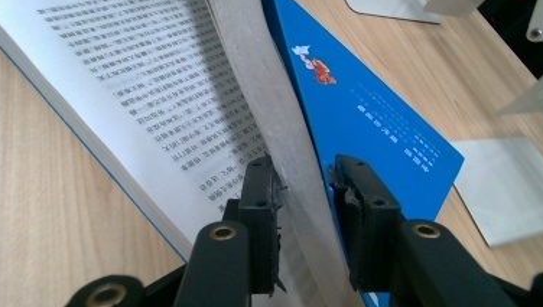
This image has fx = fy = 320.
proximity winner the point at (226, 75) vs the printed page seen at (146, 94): printed page seen at (146, 94)
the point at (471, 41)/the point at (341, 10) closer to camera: point at (341, 10)
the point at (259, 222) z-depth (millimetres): 75
